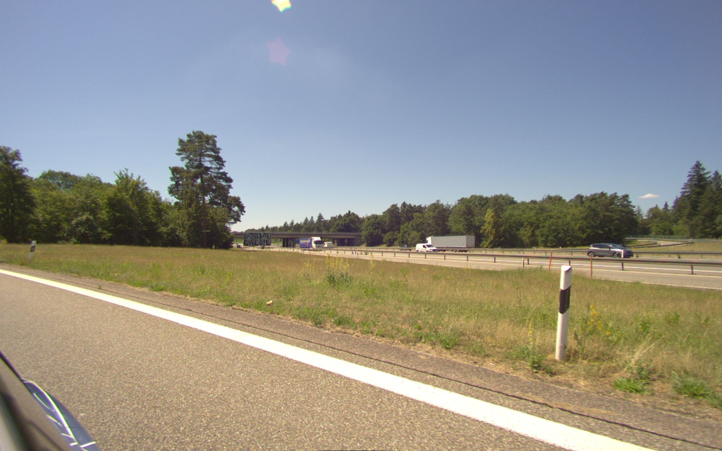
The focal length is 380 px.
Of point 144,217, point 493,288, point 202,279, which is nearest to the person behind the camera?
point 493,288

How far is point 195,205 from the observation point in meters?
54.6

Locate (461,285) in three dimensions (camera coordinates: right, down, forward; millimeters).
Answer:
(3139, 1771, 11098)

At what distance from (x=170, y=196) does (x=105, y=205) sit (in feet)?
38.1

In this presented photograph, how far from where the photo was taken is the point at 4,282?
10.3 m

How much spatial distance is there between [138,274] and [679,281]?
78.6 feet

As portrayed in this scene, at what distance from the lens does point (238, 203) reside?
69.8 meters

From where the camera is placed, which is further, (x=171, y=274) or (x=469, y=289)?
(x=171, y=274)

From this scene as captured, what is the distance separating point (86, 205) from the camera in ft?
161

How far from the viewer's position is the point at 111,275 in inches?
454

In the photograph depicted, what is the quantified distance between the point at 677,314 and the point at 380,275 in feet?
25.7

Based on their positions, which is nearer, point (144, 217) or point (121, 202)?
point (121, 202)

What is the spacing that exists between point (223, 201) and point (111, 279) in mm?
63486

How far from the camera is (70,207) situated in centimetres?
4896

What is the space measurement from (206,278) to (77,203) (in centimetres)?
4961

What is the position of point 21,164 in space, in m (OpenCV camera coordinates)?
(-37.91, -6.63, 42.64)

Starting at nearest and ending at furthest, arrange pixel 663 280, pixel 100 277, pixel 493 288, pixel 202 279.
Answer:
pixel 493 288
pixel 202 279
pixel 100 277
pixel 663 280

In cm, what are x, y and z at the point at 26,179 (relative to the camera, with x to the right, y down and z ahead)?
(-3818, -507, 4355)

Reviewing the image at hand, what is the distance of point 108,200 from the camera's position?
159ft

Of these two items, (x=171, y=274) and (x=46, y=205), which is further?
(x=46, y=205)

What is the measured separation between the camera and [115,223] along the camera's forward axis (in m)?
48.8

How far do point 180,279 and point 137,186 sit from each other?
48.9 m

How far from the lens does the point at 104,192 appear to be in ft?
174
